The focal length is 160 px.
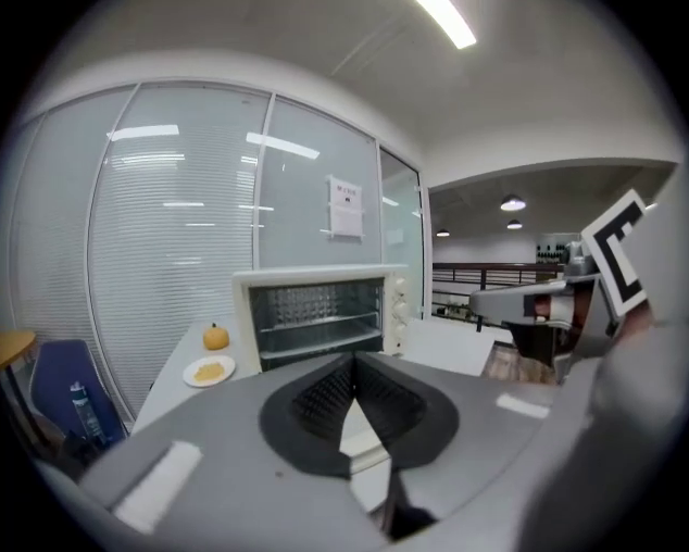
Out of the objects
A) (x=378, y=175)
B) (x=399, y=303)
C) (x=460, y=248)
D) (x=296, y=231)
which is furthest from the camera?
(x=460, y=248)

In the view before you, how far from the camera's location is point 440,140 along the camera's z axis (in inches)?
69.26

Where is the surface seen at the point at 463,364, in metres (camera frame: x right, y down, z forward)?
(0.317, 0.239, 0.348)

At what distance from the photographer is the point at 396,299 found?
410 millimetres

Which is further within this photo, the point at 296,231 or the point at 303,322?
the point at 296,231

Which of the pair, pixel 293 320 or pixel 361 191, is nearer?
pixel 293 320

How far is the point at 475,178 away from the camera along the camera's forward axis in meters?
1.58

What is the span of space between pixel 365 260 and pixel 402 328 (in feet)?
3.43

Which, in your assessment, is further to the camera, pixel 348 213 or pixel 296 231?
pixel 348 213

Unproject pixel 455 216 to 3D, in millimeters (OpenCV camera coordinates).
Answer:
(4190, -2223, 5215)

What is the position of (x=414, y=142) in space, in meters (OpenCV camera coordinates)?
(1.006, -1.915, 1.834)

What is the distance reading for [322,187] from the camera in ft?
3.68

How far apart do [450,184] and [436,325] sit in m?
2.18

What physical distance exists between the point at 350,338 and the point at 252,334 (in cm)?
23.0

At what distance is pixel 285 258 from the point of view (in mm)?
1010

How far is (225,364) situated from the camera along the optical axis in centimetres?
37.6

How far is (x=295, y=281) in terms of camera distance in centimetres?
31.7

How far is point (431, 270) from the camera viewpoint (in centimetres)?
210.7

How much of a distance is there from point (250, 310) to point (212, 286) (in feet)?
2.37

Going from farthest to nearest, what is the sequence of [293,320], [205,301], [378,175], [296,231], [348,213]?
[378,175] > [348,213] > [296,231] > [205,301] > [293,320]

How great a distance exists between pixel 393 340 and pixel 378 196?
143.0 centimetres

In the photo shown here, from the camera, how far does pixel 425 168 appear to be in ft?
6.59

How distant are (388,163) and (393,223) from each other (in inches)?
28.08
